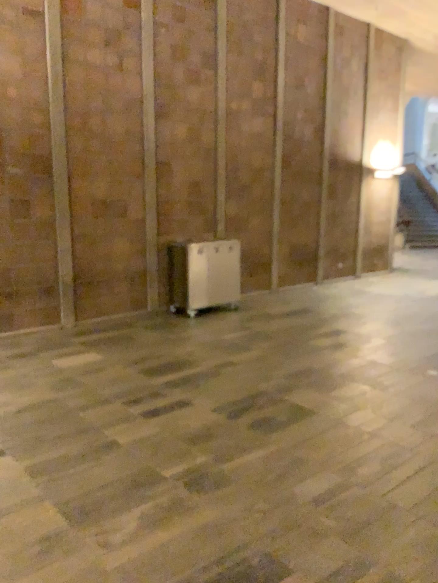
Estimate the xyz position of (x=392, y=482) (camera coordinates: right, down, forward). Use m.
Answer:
(0.97, 1.09, 2.76)

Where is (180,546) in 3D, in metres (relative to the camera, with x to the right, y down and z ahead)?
(-0.18, 1.17, 2.23)

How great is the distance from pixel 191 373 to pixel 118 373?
2.16ft

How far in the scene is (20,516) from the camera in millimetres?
2430

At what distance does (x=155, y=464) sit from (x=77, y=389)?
139 cm

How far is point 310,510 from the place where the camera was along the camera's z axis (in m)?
2.51

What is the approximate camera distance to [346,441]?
322 cm

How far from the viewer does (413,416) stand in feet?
11.8

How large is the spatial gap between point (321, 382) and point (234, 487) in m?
1.76

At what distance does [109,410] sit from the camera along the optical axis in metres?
3.67

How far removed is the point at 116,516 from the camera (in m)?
2.44

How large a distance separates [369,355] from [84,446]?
298cm

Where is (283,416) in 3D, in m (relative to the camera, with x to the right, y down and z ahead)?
(0.46, 0.93, 3.58)

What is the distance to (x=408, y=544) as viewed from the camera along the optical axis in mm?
2266

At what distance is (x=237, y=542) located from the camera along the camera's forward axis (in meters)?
2.26

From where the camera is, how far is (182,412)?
3646mm
